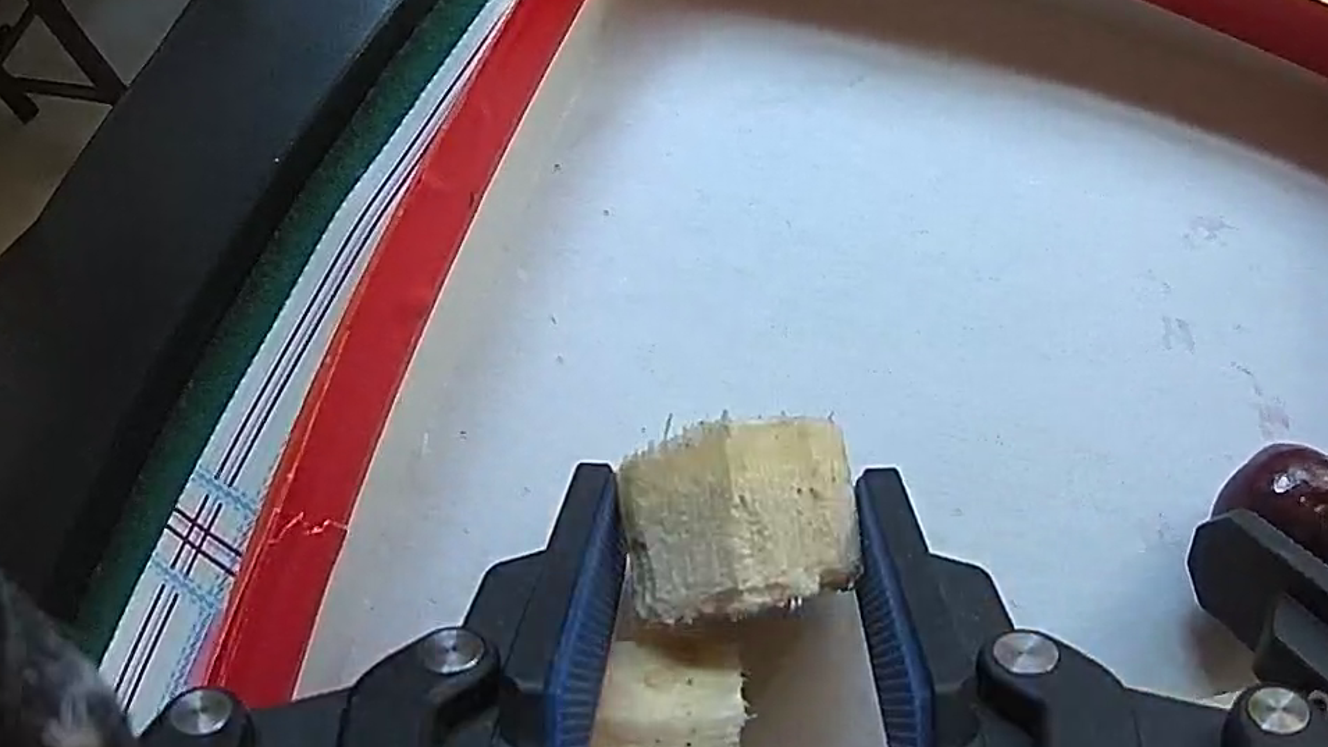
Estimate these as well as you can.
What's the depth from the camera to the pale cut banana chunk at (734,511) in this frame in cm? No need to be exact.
10 centimetres
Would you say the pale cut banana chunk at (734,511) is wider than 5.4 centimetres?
no
